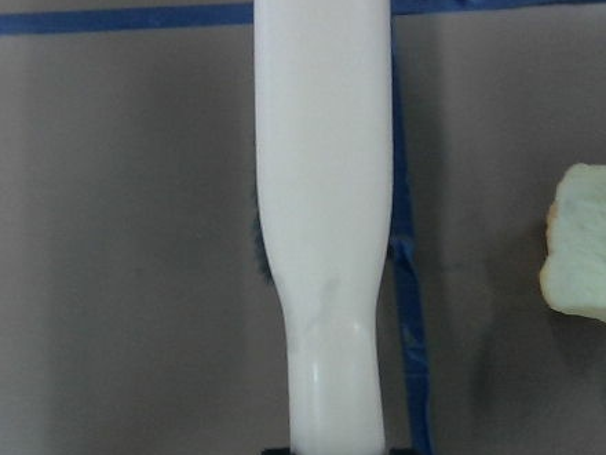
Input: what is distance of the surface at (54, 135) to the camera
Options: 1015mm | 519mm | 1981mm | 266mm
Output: 266mm
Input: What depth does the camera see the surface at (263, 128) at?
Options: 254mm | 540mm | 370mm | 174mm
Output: 174mm
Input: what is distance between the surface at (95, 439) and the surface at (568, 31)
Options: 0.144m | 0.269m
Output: 0.269m
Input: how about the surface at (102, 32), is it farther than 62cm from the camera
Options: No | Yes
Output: No
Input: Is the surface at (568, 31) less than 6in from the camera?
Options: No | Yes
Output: No
